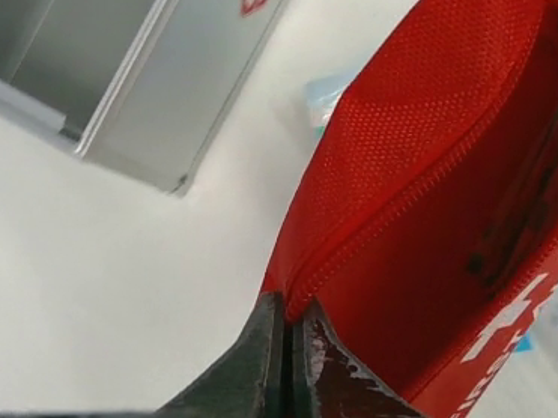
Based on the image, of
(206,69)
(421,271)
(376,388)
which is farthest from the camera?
(206,69)

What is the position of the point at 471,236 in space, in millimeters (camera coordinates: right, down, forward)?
(55, 8, 167)

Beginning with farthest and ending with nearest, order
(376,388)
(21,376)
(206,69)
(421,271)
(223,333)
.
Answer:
(21,376) > (223,333) > (206,69) > (421,271) > (376,388)

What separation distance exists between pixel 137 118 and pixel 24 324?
18.4 cm

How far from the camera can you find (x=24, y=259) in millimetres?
390

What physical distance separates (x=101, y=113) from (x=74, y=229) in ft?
0.490

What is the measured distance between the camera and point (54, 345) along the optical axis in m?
0.377

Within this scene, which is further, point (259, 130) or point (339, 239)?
point (259, 130)

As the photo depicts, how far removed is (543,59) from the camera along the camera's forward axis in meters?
0.143

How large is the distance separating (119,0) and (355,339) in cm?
31.5

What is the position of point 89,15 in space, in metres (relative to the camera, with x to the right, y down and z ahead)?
(-0.127, -0.129, 0.400)

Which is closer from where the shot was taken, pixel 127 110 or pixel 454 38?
pixel 454 38

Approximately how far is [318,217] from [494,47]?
1.96 inches

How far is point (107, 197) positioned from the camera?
38.2 cm

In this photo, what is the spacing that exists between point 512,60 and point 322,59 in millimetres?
253

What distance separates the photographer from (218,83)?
34.2 centimetres

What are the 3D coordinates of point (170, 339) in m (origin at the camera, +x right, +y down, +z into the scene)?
(-0.066, 0.080, 0.360)

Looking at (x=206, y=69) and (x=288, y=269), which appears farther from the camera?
(x=206, y=69)

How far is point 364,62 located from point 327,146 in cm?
23.5

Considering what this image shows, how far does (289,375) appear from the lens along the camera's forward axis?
9.7cm

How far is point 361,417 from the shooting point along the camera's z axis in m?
0.073

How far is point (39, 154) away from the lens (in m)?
0.397

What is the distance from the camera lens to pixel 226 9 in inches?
12.10
